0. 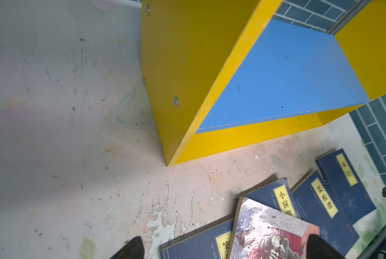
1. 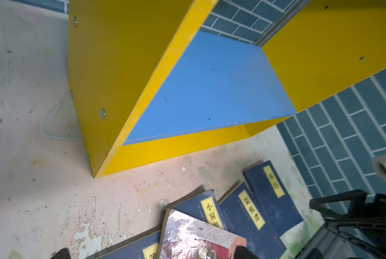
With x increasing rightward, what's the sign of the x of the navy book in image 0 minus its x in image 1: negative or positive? positive
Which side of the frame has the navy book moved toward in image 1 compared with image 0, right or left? left
